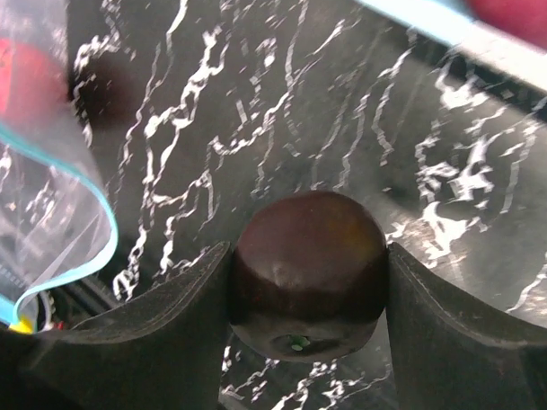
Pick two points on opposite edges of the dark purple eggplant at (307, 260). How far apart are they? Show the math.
Actual size ≈ 5.8 cm
Edges: (307, 191), (307, 360)
Apparent size = 360 − 191 = 169 px
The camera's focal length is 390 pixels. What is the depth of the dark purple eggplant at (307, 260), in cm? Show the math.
Distance from the camera = focal length × actual size ÷ apparent size = 390 × 5.8 ÷ 169 = 13.4 cm
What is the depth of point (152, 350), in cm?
6.6
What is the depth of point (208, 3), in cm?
29.9
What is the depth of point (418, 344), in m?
0.09
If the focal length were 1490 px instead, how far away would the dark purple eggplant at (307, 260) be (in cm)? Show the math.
Distance from the camera = focal length × actual size ÷ apparent size = 1490 × 5.8 ÷ 169 = 51.1 cm
